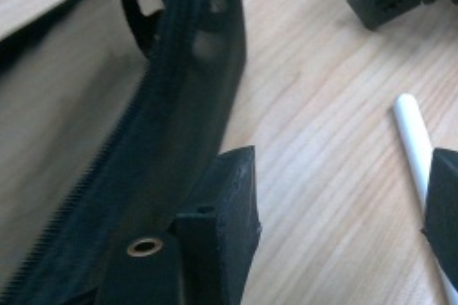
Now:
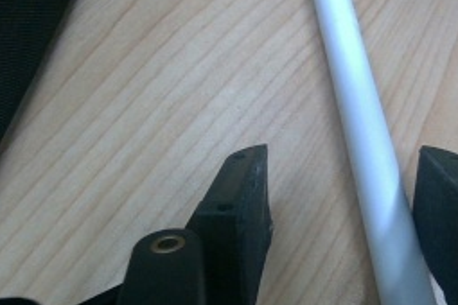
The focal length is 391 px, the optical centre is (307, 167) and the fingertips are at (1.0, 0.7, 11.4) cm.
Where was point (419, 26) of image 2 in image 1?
out of view
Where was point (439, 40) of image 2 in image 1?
out of view
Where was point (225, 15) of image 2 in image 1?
[333, 120]
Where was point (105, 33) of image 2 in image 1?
[252, 129]
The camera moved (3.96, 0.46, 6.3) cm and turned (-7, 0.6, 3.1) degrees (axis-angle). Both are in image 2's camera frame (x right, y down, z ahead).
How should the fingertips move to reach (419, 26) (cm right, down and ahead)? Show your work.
Match in image 1: out of view, so can't triangulate
Estimated depth ~ 14.2 cm
Right of the camera = (x - centre x) * depth / focal length = (419 - 307) * 14.2 / 391 = 4.1 cm
Down from the camera = (y - centre y) * depth / focal length = (26 - 167) * 14.2 / 391 = -5.1 cm
Offset = (right, down, depth) - fingertips = (4.1, -5.1, 14.2) - (1.0, 0.7, 11.4) = (3.1, -5.8, 2.8) cm
Between the fingers? no
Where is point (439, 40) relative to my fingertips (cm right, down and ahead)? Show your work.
Match in image 1: out of view, so can't triangulate
Estimated depth ~ 13.9 cm
Right of the camera = (x - centre x) * depth / focal length = (439 - 307) * 13.9 / 391 = 4.7 cm
Down from the camera = (y - centre y) * depth / focal length = (40 - 167) * 13.9 / 391 = -4.5 cm
Offset = (right, down, depth) - fingertips = (4.7, -4.5, 13.9) - (1.0, 0.7, 11.4) = (3.7, -5.2, 2.5) cm
Between the fingers? no
